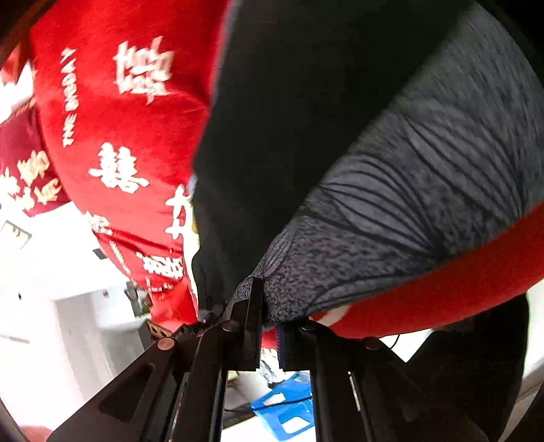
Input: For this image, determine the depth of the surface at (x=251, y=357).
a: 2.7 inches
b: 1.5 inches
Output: a
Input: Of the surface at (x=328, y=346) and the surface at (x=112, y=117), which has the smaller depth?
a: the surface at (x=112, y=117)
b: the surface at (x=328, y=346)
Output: b
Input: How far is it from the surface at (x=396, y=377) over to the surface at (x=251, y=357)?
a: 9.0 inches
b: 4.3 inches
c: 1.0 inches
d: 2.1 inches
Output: d
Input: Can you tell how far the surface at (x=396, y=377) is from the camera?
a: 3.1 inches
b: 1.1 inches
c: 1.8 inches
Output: c
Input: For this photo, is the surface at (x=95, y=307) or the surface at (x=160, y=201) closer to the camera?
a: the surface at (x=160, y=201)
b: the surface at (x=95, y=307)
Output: a
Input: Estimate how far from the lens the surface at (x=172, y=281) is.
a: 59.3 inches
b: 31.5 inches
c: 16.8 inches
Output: a
